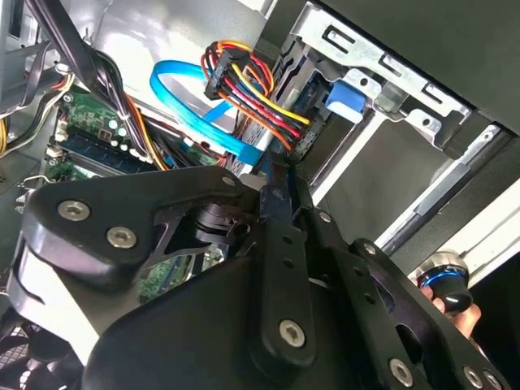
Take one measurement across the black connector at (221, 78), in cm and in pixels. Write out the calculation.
True size ≈ 2.5 cm
Edges: (209, 97), (240, 50)
Size in the image = √((240 − 209)² + (97 − 50)²) = 56 px
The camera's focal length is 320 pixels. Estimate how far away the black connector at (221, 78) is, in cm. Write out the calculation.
Distance = focal length × true size / size in the image = 320 × 2.5 / 56 = 14.3 cm
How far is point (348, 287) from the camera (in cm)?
8.5
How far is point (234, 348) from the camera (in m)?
0.063
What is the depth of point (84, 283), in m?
0.065
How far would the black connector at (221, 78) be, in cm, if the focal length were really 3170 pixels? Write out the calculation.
Distance = focal length × true size / size in the image = 3170 × 2.5 / 56 = 141.5 cm
